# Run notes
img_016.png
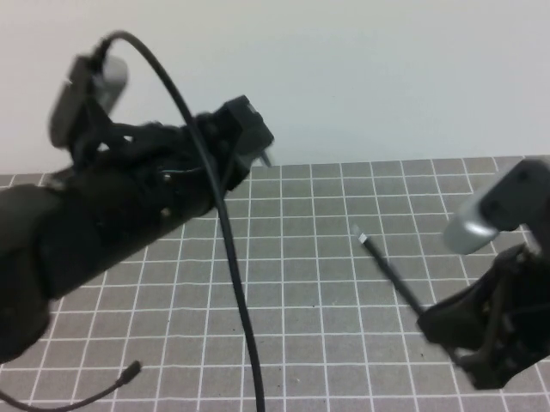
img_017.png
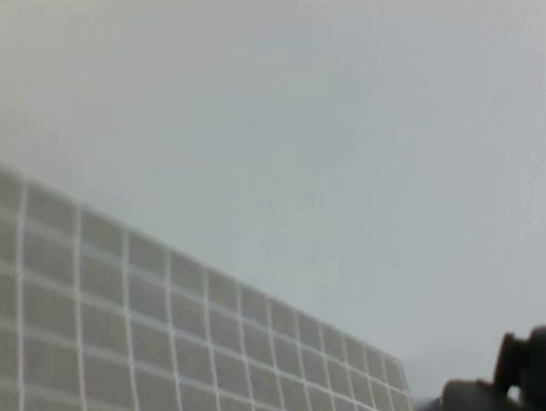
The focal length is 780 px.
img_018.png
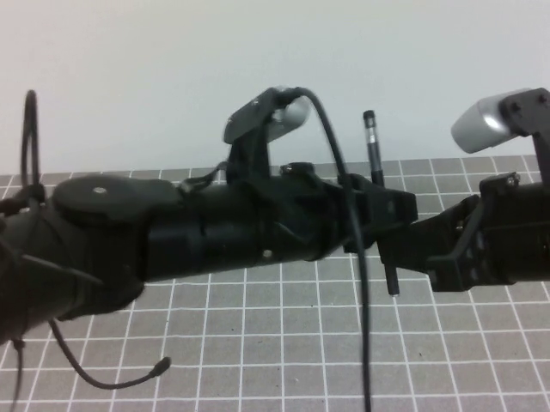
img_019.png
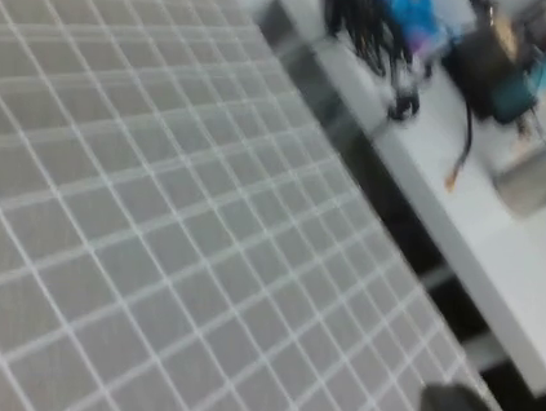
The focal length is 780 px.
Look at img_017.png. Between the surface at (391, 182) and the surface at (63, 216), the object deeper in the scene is the surface at (391, 182).
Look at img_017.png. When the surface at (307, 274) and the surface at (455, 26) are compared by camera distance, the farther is the surface at (307, 274).
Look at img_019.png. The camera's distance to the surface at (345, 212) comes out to 64.5cm.
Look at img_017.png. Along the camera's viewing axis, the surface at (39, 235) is 43.2cm out.
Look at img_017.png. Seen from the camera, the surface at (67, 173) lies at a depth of 45.2cm.
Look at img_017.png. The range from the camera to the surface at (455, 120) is 48.5cm.
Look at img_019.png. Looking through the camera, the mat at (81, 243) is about 40.8cm away.
